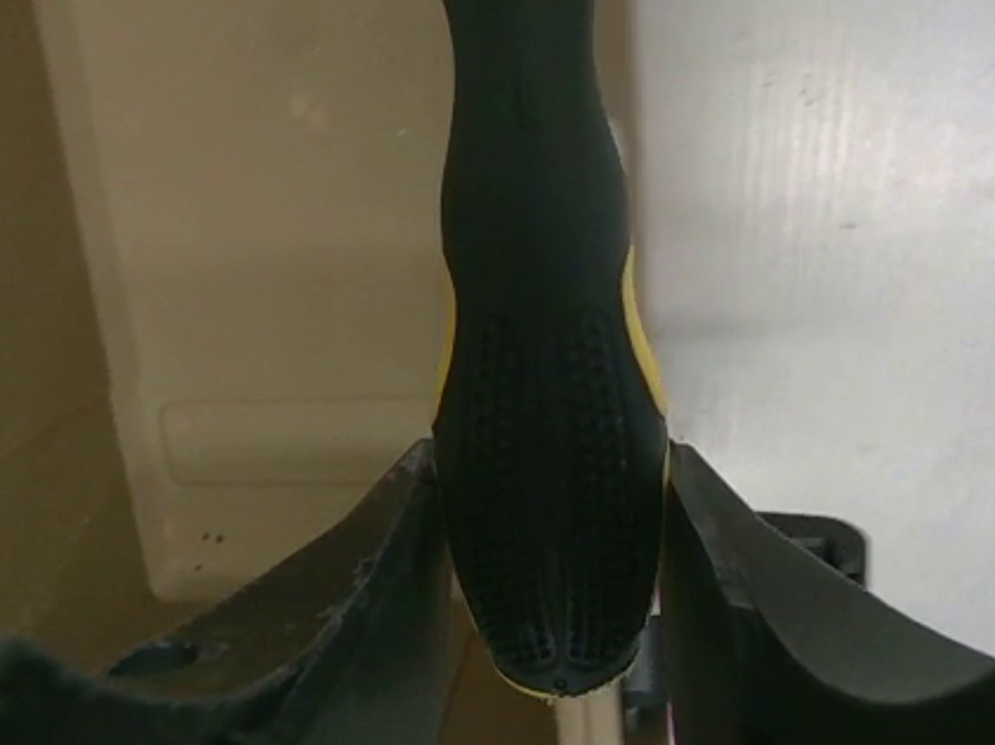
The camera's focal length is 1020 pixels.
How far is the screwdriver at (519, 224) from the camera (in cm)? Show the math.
Real span: about 2.1 cm
Endpoints: (442, 227), (629, 222)
Span in pixels = sqrt((629 - 442)^2 + (227 - 222)^2) = 187 px
Distance from the camera = focal length * real span / span in pixels = 1020 * 2.1 / 187 = 11.5 cm
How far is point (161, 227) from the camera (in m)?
0.390
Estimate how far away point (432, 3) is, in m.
0.354
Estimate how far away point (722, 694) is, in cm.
8.7
